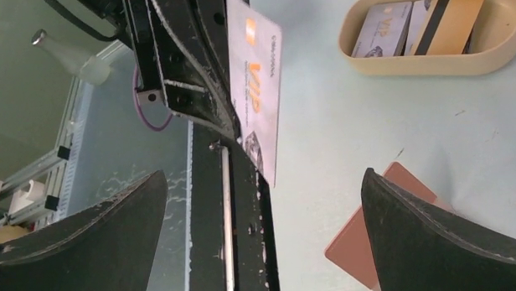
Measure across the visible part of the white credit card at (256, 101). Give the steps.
Actual size ~ 8.3 cm
Edge pixels: (253, 10), (259, 171)
Size in pixels = sqrt((259 - 253)**2 + (171 - 10)**2) = 161 px
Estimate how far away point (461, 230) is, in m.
0.088
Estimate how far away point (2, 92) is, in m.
1.552
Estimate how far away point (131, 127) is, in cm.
71.7
